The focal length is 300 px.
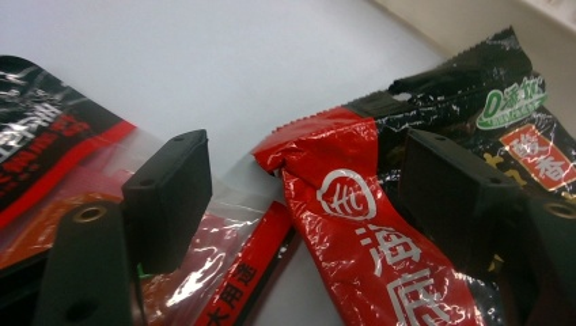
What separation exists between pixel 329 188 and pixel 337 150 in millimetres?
16

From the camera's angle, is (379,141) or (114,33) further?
(114,33)

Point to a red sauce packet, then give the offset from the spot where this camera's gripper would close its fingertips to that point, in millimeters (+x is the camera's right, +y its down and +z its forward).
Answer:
(353,224), offset (20, 27, 1)

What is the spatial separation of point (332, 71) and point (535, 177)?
0.116 metres

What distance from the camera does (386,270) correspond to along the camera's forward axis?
9.9cm

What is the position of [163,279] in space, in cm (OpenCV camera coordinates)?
(-4.3, 4.0, 10.2)

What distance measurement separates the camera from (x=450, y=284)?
0.324ft

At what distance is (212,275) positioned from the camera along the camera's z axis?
108 mm

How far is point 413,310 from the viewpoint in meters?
0.095

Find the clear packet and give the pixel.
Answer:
(197,258)

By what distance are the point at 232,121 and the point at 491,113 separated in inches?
5.03

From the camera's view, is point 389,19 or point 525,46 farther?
point 389,19

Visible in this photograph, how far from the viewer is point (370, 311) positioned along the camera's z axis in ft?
0.309

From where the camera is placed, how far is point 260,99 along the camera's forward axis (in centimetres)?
16.3

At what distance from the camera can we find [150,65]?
0.539ft

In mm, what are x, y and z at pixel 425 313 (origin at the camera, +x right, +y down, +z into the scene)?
(44, 48, 95)

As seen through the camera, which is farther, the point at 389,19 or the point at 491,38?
the point at 389,19

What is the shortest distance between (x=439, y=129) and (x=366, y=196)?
0.053m

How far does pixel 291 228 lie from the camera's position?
0.125 m
